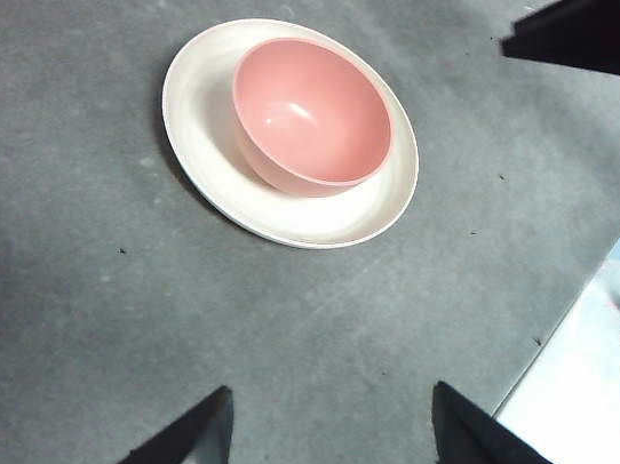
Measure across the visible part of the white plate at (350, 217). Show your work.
Real span ≈ 20.3 cm
Opposite edges: (167, 73), (411, 195)
Span in pixels = √((411 − 167)² + (195 − 73)²) = 273 px
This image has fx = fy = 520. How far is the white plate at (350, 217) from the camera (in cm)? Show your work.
Distance from the camera = focal length × real span / span in pixels = 520 × 20.3 / 273 = 38.7 cm
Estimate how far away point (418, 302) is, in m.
0.407
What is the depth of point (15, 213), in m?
0.312
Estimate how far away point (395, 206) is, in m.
0.416
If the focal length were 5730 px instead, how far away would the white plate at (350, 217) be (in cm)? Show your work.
Distance from the camera = focal length × real span / span in pixels = 5730 × 20.3 / 273 = 426.1 cm
